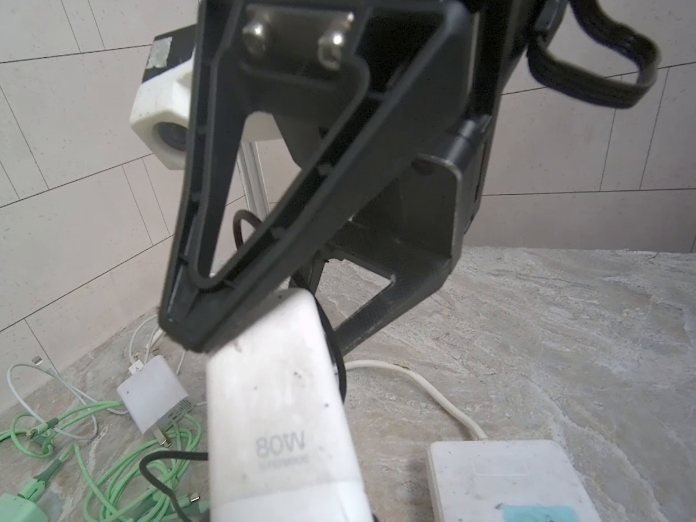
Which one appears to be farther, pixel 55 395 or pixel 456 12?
pixel 55 395

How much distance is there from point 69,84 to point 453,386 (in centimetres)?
57.9

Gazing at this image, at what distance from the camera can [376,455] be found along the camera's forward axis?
0.28 meters

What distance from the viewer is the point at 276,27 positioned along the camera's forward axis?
0.09 metres

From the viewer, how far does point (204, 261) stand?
3.54 inches

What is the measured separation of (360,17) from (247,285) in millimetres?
57

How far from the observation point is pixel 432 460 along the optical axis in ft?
0.79

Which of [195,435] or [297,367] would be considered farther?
[195,435]

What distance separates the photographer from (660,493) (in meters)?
0.25

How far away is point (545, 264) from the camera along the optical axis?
0.50 metres

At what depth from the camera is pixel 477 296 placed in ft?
1.51

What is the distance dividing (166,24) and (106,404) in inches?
22.02

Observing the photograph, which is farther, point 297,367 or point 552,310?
point 552,310

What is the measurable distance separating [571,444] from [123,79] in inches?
26.17

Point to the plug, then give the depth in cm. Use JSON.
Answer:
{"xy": [281, 449], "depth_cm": 7.3}

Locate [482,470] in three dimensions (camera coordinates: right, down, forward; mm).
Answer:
(80, 120, 233)

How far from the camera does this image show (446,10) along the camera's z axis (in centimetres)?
8.0

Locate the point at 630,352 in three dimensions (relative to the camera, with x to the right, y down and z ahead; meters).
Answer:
(0.232, 0.075, 0.358)
